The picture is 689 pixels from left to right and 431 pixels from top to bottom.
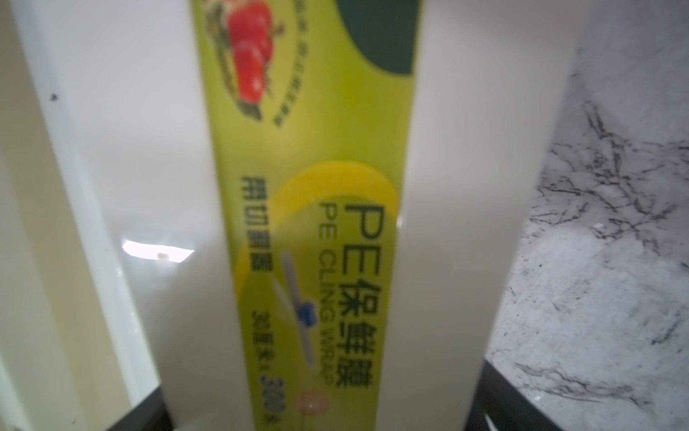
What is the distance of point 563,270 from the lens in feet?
0.48

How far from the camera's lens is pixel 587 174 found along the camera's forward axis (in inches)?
5.02

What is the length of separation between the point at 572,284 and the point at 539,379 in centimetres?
7.5

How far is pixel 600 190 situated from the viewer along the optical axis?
5.10 inches

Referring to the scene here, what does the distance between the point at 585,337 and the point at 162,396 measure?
23.4 cm

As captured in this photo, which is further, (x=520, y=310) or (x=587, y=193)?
(x=520, y=310)

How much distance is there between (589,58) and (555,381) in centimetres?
19.3

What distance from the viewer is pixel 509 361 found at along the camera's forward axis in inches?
6.68

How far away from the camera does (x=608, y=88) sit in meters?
0.12

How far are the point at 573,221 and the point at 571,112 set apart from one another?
5.6 cm

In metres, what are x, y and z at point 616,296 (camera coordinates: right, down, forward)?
(0.172, 0.049, 0.148)

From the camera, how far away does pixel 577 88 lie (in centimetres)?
11.6

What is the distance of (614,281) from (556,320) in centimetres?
3.8

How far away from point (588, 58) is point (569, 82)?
0.01 metres

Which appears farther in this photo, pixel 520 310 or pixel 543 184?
pixel 520 310

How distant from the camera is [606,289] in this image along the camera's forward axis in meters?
0.15

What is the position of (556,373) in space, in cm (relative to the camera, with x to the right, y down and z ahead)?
(15.5, 10.6, 16.9)

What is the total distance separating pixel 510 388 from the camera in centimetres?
7.0

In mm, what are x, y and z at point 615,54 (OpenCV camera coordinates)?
(129, -67, 111)

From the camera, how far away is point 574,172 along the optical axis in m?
0.13
